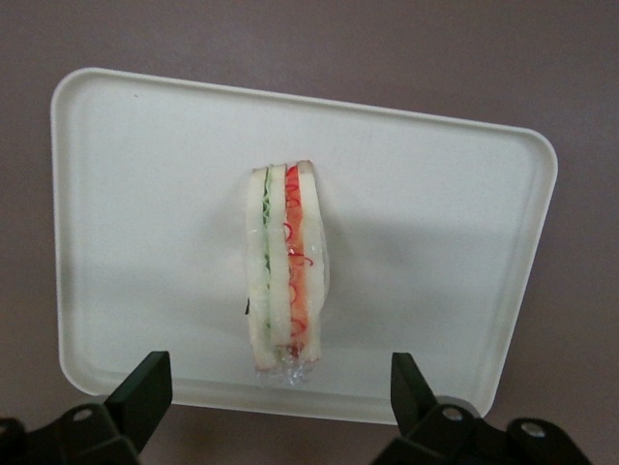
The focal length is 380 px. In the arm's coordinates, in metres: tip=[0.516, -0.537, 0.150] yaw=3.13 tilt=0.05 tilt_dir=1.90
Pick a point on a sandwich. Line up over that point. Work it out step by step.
Sandwich: at (284, 266)
Spot straight below the gripper: (289, 295)
Error right in the image ~ -0.002 m
Error up in the image ~ 0.018 m
Image right, in the arm's axes = (cos(yaw), sin(yaw)) = (cos(3.13), sin(3.13)) = (-1.000, 0.012)
Image up, in the arm's axes = (-sin(yaw), cos(yaw)) = (-0.012, -1.000)
Move = error right * image right + error up * image up = -0.002 * (-1.000, 0.012) + 0.018 * (-0.012, -1.000) = (0.002, -0.018) m
New position = tip + move = (0.516, -0.537) + (0.002, -0.018) = (0.518, -0.555) m
Length of the move = sqrt(0.002**2 + (-0.018)**2) = 0.018 m
Lined up to begin with (within 0.02 m)? 0.018 < 0.02, so yes
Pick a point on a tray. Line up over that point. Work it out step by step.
Tray: at (435, 222)
Spot straight below the gripper: (289, 295)
Error right in the image ~ 0.115 m
Error up in the image ~ 0.033 m
Image right, in the arm's axes = (cos(yaw), sin(yaw)) = (cos(3.13), sin(3.13)) = (-1.000, 0.012)
Image up, in the arm's axes = (-sin(yaw), cos(yaw)) = (-0.012, -1.000)
Move = error right * image right + error up * image up = 0.115 * (-1.000, 0.012) + 0.033 * (-0.012, -1.000) = (-0.115, -0.032) m
New position = tip + move = (0.516, -0.537) + (-0.115, -0.032) = (0.401, -0.569) m
Length of the move = sqrt((-0.115)**2 + (-0.032)**2) = 0.119 m
Lined up to begin with (within 0.02 m)? 0.119 >= 0.02, so no
